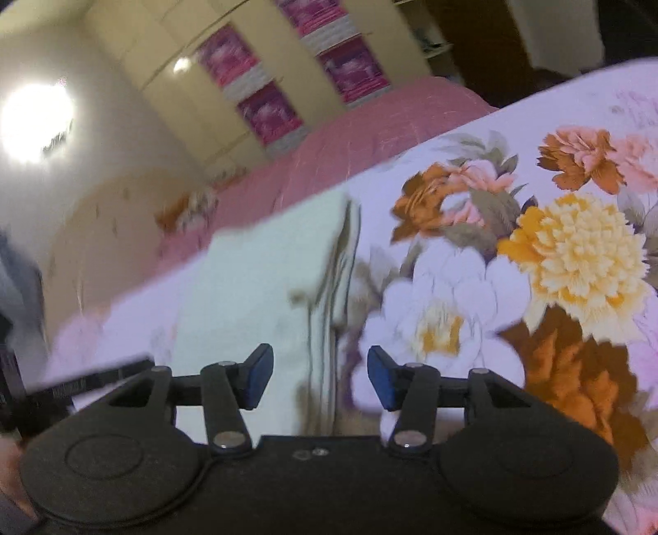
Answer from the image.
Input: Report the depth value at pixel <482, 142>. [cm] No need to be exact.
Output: Depth: 28 centimeters.
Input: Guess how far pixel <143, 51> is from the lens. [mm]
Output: I'd say 1637 millimeters.
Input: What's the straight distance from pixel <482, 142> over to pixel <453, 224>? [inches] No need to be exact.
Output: Roughly 5 inches in a straight line.
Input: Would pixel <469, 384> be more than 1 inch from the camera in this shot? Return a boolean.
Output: true
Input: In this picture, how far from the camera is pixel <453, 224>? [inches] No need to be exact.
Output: It's 9 inches away.
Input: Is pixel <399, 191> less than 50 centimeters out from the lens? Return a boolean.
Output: true
